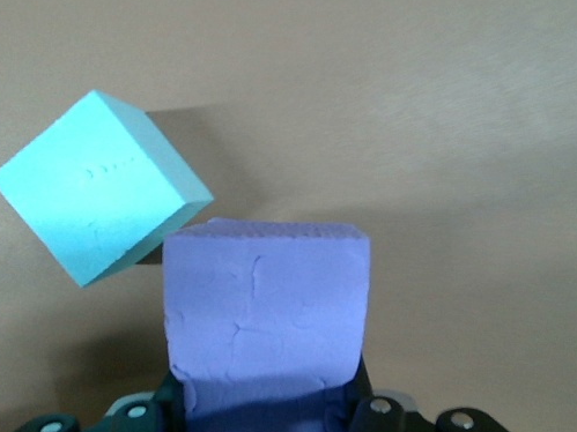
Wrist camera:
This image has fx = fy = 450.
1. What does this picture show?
Two foam-like blocks are seen from above on a plain brownish-grey surface, a purple one between the black gripper's fingers and a light blue one beside it.
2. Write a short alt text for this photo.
A black gripper at a purple block, with a light blue block lying at an angle nearby.
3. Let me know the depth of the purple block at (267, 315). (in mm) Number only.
123
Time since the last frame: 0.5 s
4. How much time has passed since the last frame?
0.5 seconds have passed since the last frame.
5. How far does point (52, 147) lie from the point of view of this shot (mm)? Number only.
187
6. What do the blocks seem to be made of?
Soft foam
